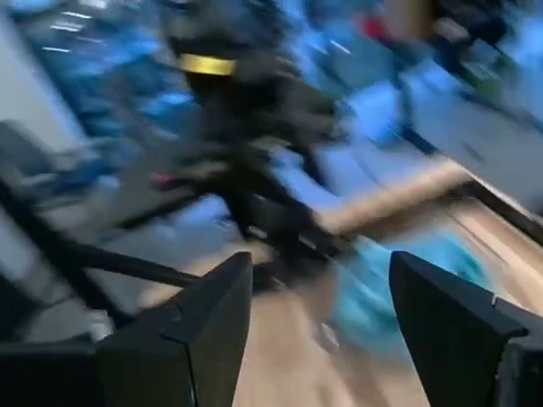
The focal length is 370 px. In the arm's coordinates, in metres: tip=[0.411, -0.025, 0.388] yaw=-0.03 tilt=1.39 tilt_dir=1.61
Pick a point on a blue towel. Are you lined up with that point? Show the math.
Blue towel: pixel (368, 296)
Going straight down, the gripper lands: below the image
Gap right in the image: about -0.016 m
Gap up in the image: about 0.267 m
Image right, in the arm's axes = (cos(yaw), sin(yaw)) = (cos(-0.03), sin(-0.03)) = (1.000, -0.030)
Image up, in the arm's axes = (-sin(yaw), cos(yaw)) = (0.030, 1.000)
Move = gap right * image right + gap up * image up = -0.016 * (1.000, -0.030) + 0.267 * (0.030, 1.000) = (-0.008, 0.267) m
Target = tip + move = (0.411, -0.025) + (-0.008, 0.267) = (0.403, 0.242) m
Distance to move = sqrt((-0.008)^2 + 0.267^2) = 0.267 m
Lined up (within 0.02 m)? 0.267 >= 0.02, so no
